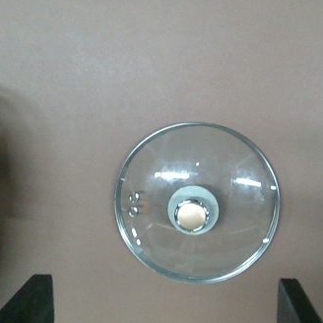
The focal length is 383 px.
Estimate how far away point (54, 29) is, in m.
0.546
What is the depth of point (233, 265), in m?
0.568
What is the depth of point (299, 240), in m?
0.557
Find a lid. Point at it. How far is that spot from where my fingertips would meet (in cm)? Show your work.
Where the fingertips would meet: at (166, 299), depth ≈ 16.4 cm
Lid: at (196, 171), depth ≈ 55.5 cm
Ahead = object depth - fingertip depth = 55.5 - 16.4 = 39.1 cm
Right of the fingertips ≈ 1.9 cm
Down from the fingertips ≈ -3.8 cm
Distance = √(ahead² + right² + down²) = √(39.1² + 1.9² + (-3.8)²) = 39.3 cm
